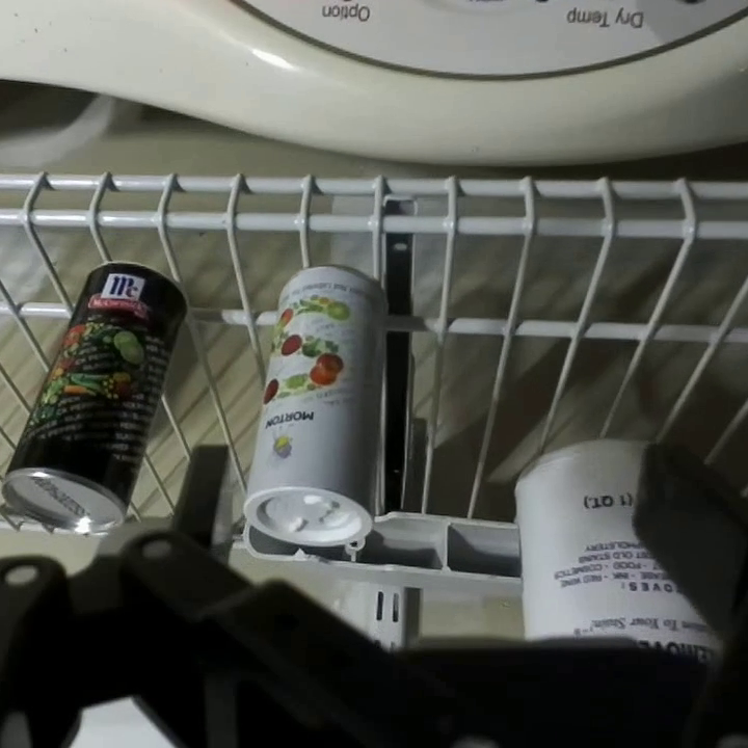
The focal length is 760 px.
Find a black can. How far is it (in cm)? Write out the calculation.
Location: (98, 395)
Opposite edges: (54, 527), (141, 266)
Apparent size = √((141 − 54)² + (527 − 266)²) = 275 px
Physical size ≈ 9.8 cm
Depth = focal length × physical size / apparent size = 760 × 9.8 / 275 = 27.1 cm
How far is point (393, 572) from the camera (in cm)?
44.2
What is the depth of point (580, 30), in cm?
38.2
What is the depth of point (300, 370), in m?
0.24
